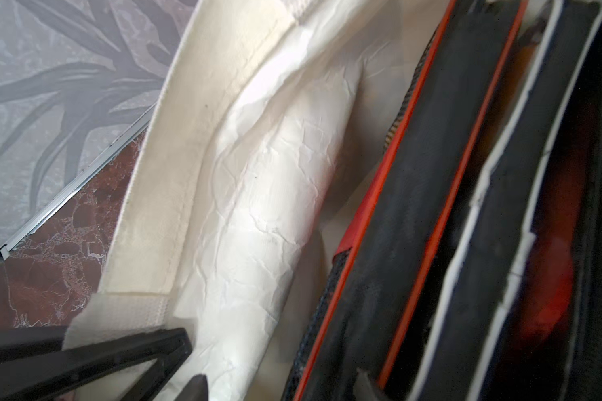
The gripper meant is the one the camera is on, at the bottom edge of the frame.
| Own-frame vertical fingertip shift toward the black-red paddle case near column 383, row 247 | up |
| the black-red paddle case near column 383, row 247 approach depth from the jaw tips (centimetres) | 2.7 |
